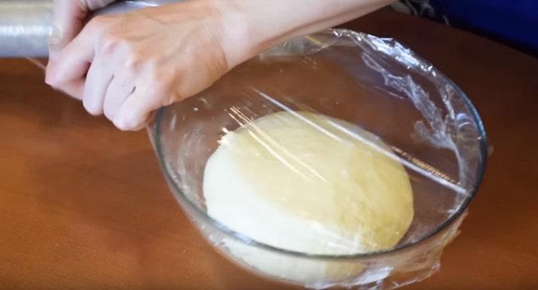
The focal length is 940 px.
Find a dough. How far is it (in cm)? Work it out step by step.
Pixel: (308, 193)
Endpoints: (204, 176), (412, 210)
Size in pixels = sqrt((412 - 204)^2 + (210 - 176)^2) = 211 px
Real size: about 14.5 cm
Depth = focal length * real size / size in pixels = 940 * 14.5 / 211 = 64.6 cm
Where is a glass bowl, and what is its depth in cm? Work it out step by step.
Pixel: (349, 98)
Endpoints: (148, 129), (484, 164)
Size in pixels = sqrt((484 - 148)^2 + (164 - 129)^2) = 338 px
Real size: about 25.4 cm
Depth = focal length * real size / size in pixels = 940 * 25.4 / 338 = 70.6 cm
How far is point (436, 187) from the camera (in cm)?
67.7
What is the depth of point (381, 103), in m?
0.74
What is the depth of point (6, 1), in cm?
67.3
